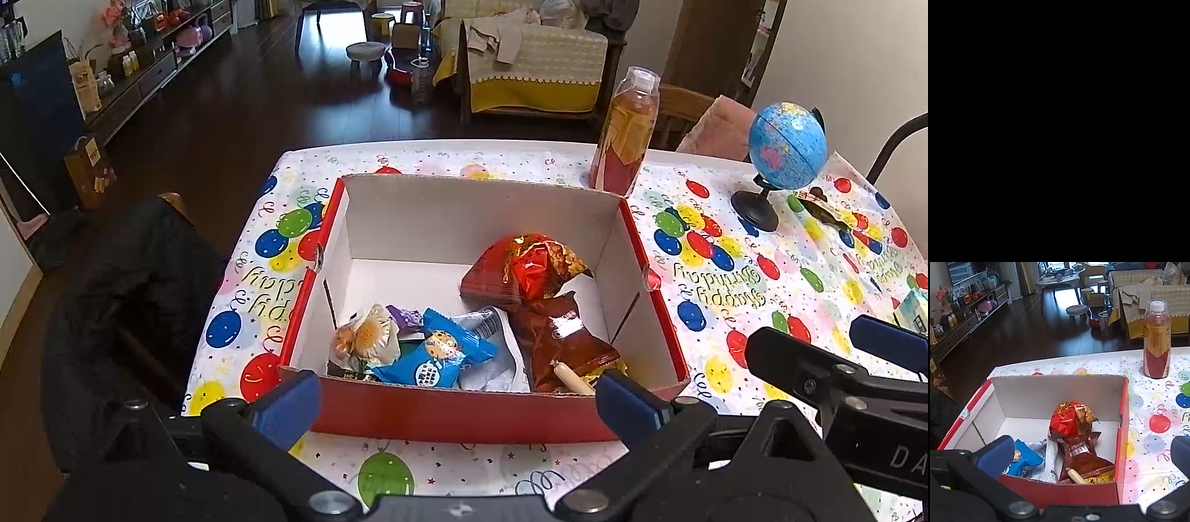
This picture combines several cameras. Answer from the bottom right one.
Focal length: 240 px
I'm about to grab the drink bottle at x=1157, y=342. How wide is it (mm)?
Approximately 64 millimeters.
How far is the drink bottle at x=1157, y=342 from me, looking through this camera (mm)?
Approximately 529 millimeters.
